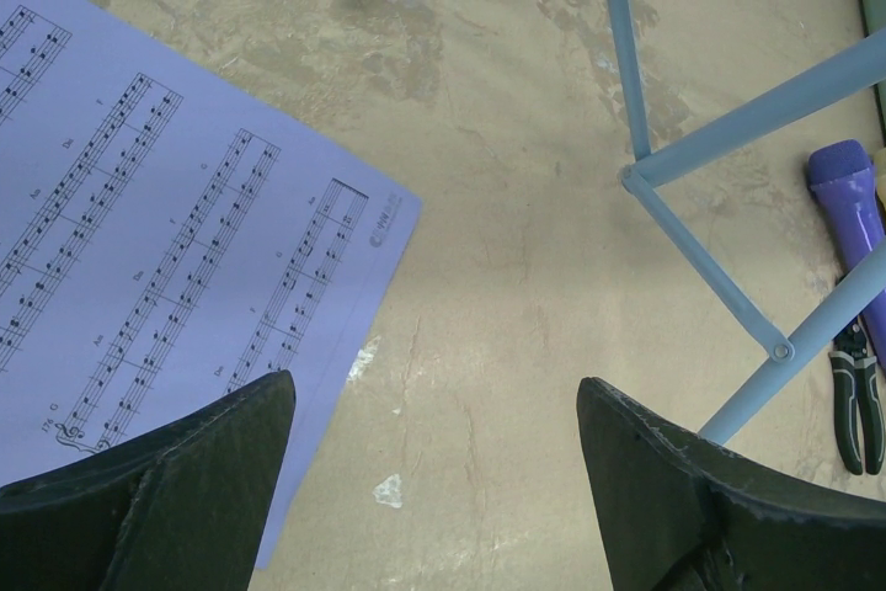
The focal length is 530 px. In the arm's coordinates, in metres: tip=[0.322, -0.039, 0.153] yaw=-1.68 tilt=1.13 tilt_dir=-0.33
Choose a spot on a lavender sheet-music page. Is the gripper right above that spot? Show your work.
Lavender sheet-music page: pixel (169, 240)
Where the gripper would land: (329, 404)
Error right in the picture: about -0.083 m
Error up in the picture: about 0.075 m
Picture right, in the arm's axes = (cos(yaw), sin(yaw)) = (cos(-1.68), sin(-1.68)) = (-0.109, -0.994)
Picture up, in the arm's axes = (-sin(yaw), cos(yaw)) = (0.994, -0.109)
Move = error right * picture right + error up * picture up = -0.083 * (-0.109, -0.994) + 0.075 * (0.994, -0.109) = (0.084, 0.074) m
New position = tip + move = (0.322, -0.039) + (0.084, 0.074) = (0.406, 0.035) m
Length of the move = sqrt(0.084^2 + 0.074^2) = 0.112 m
Lined up (within 0.02 m)? 0.112 >= 0.02, so no
